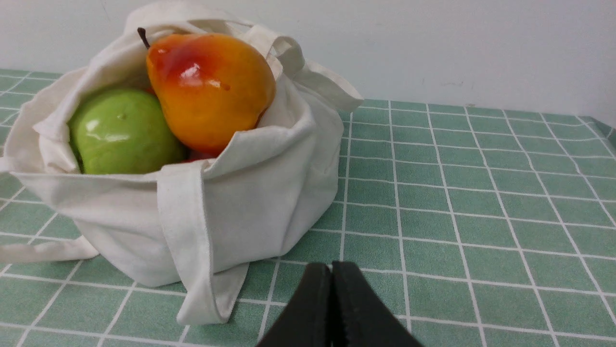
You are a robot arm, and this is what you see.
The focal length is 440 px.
The image puts pixel 104,143 at a depth of 28 centimetres.
Comparing pixel 486,198 and pixel 269,106, the more distant object is pixel 486,198.
Pixel 94,218 has a depth from the camera of 24 centimetres.
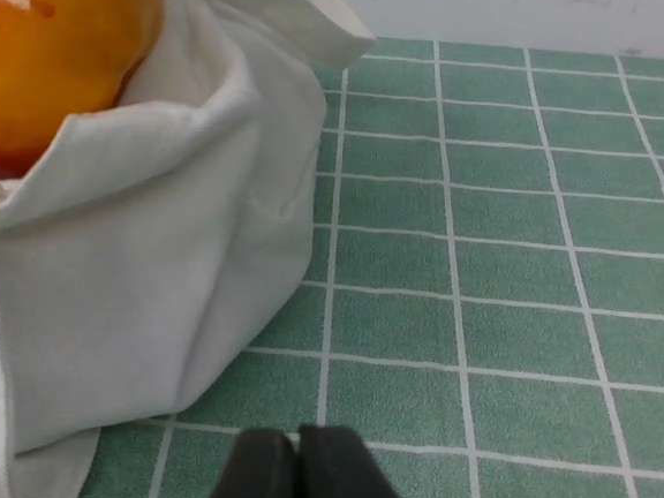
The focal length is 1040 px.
The image puts pixel 393,374 at a depth of 35 centimetres.
Comparing pixel 594,279 and pixel 625,54, the more distant object is pixel 625,54.
Pixel 502,211 has a depth from the camera of 44 centimetres.
